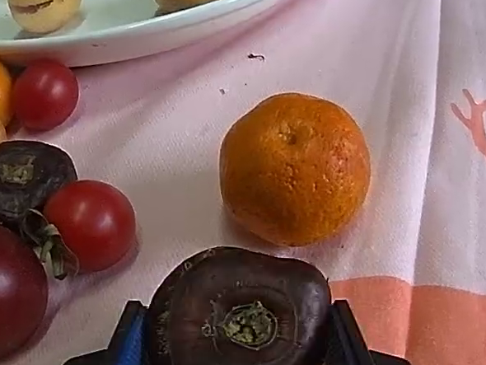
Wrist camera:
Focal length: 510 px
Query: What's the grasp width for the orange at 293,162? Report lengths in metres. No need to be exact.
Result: 0.04 m.
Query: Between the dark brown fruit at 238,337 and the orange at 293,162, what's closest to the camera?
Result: The dark brown fruit.
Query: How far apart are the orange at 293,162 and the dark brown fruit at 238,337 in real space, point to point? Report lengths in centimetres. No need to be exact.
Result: 5 cm.
